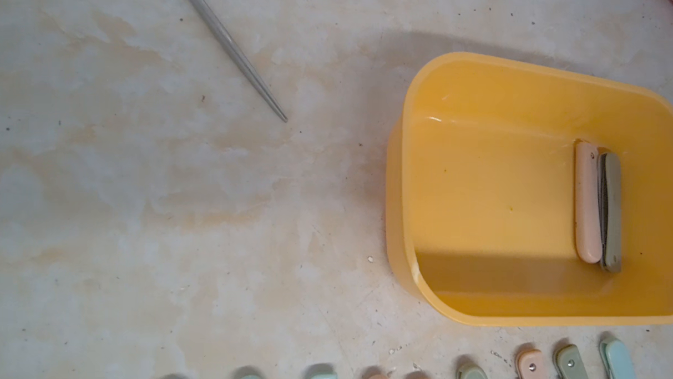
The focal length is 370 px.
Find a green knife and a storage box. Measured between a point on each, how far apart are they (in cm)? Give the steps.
Green knife: pixel (611, 215), depth: about 31.8 cm
Storage box: pixel (482, 198), depth: about 30.1 cm
Difference across the image: about 11.7 cm
Depth difference = 31.8 - 30.1 = 1.7 cm
Distance = sqrt(difference across the image^2 + depth difference^2) = sqrt(11.7^2 + 1.7^2) = 11.8 cm
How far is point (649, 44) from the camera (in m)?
0.383
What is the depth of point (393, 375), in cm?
26.8
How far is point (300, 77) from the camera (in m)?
0.281
